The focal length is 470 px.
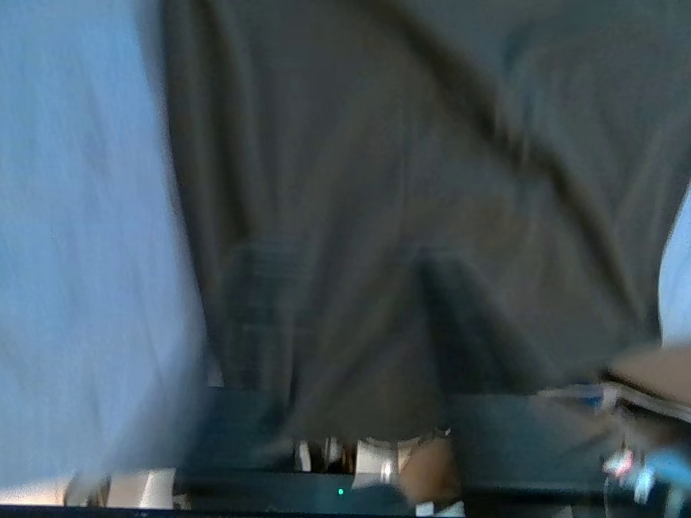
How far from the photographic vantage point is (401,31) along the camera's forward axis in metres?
0.252

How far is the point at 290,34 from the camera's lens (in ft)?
0.718

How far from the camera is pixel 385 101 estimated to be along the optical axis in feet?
0.846

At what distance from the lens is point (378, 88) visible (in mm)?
253
